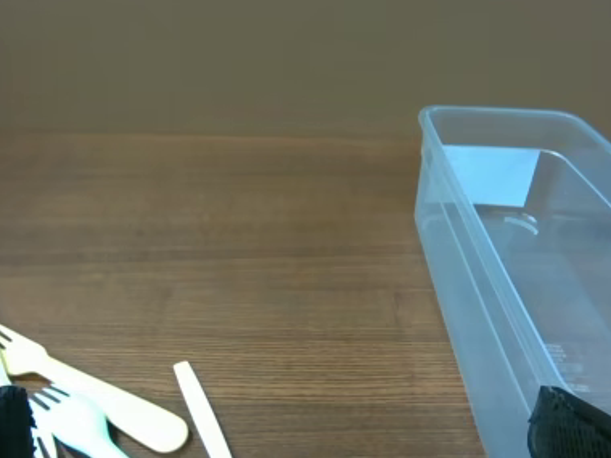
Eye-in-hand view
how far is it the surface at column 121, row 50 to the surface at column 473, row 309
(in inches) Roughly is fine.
Approximately 18 in.
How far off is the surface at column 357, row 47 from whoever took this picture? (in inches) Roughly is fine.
Estimated at 22 in.
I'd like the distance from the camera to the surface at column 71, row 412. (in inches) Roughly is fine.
10 in.
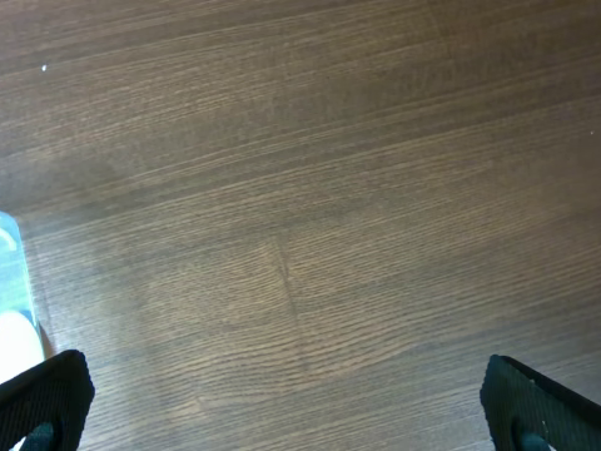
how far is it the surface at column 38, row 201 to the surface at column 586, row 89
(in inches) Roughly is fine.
Approximately 16 in.
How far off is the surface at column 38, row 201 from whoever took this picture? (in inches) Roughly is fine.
Estimated at 11 in.
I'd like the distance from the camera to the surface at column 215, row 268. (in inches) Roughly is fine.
11 in.
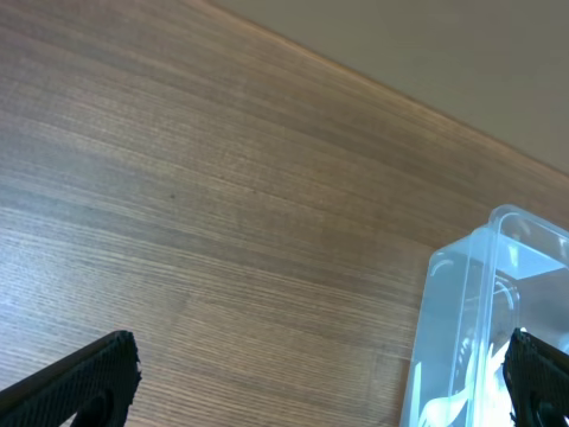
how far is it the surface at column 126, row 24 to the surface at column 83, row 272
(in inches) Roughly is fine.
Approximately 9 in.
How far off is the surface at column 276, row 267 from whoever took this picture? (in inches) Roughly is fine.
Estimated at 13 in.
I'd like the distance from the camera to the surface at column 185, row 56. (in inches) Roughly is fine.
15 in.
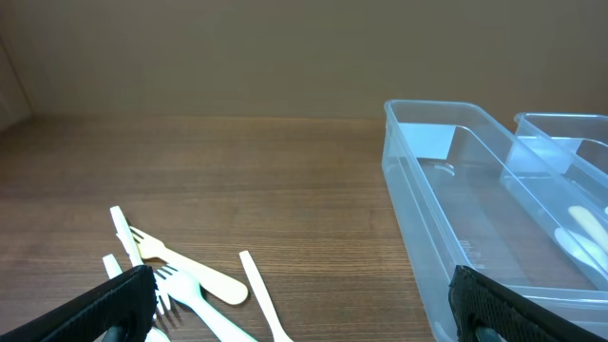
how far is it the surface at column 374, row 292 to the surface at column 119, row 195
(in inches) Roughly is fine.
Approximately 13 in.
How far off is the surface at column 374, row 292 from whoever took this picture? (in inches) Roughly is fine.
Estimated at 11 in.
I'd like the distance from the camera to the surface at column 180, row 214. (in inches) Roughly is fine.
15 in.
